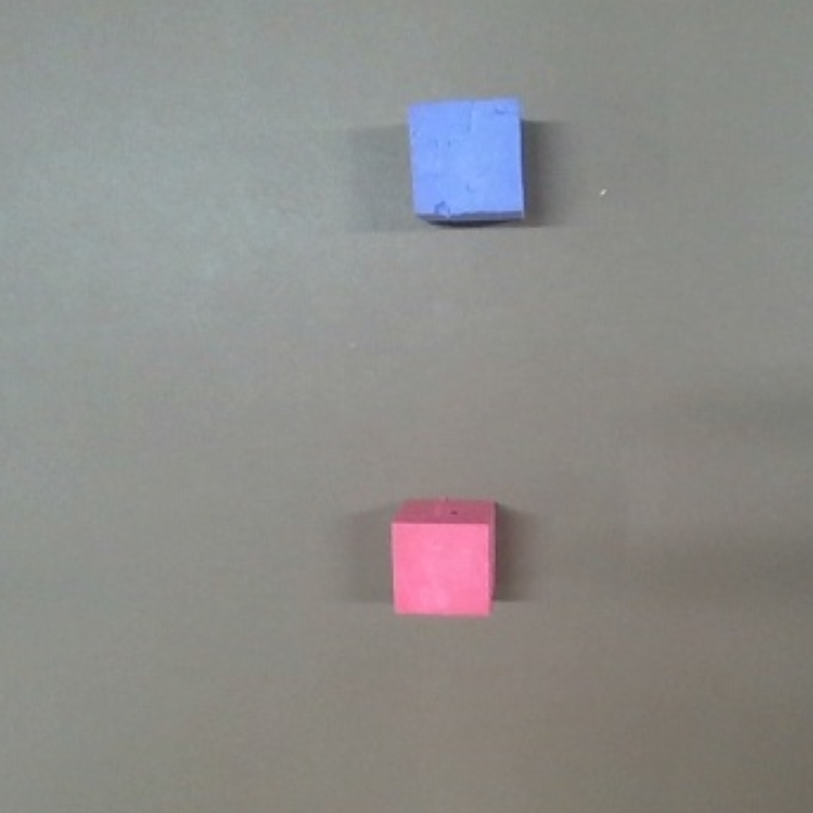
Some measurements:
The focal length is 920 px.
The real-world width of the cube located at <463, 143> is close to 0.060 meters.
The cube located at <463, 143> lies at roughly 0.506 meters from the camera.
